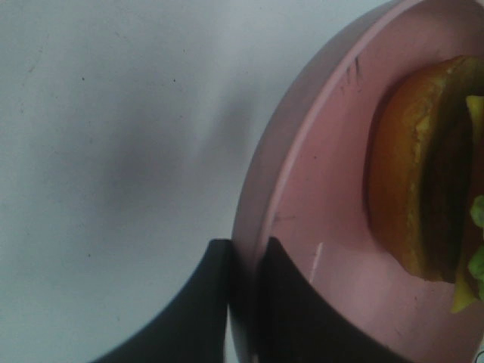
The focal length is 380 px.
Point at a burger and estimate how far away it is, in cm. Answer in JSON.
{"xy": [423, 174], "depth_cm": 14.7}
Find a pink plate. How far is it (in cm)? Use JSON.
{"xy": [302, 190], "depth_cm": 14.5}
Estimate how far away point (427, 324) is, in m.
0.184
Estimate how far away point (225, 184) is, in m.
0.271
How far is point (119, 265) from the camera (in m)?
0.231
